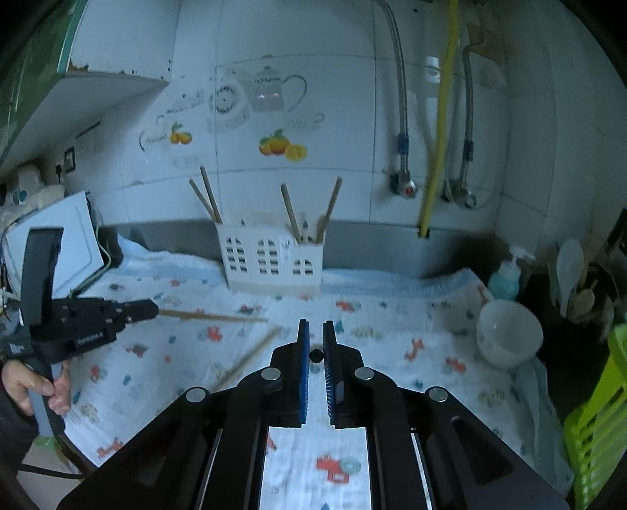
Determine the distance from pixel (340, 394) to pixel (263, 112). Give it in centimeters. Digits only.
=> 49.5
Find the depth of pixel (314, 144). Give it in centimeters. Digits only.
=> 43.2
camera to pixel (212, 120) distance pls
Give it in centimeters. Digits only.
=> 41.4
How far away from the viewer does pixel (160, 333) sit? Give it in centimeters. Digits only.
=> 34.6
From where this photo was taken, how far away is pixel (263, 112)? Give it in centimeters. Digits only.
=> 40.4
distance from camera to pixel (384, 204)? Give it in centimeters. Digits only.
=> 47.8
Between pixel (384, 204) and pixel (160, 333), what's the distance? Give it in centimeters. Digits only.
=> 49.6
